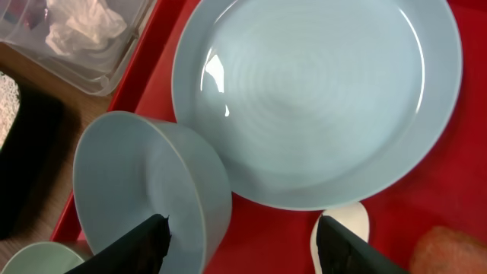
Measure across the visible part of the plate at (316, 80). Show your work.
Physical size ≈ 17.8 cm
Edge pixels: (173, 105), (453, 105)
Size in the image = 453 − 173 = 280 px
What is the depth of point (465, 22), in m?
0.157
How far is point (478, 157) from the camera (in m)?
0.148
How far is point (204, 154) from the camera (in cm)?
14.6
